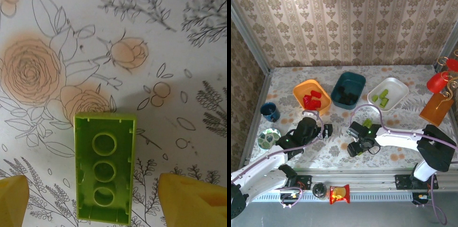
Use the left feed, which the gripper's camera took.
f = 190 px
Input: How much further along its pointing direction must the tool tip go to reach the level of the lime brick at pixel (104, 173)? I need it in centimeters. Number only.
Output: 1.1
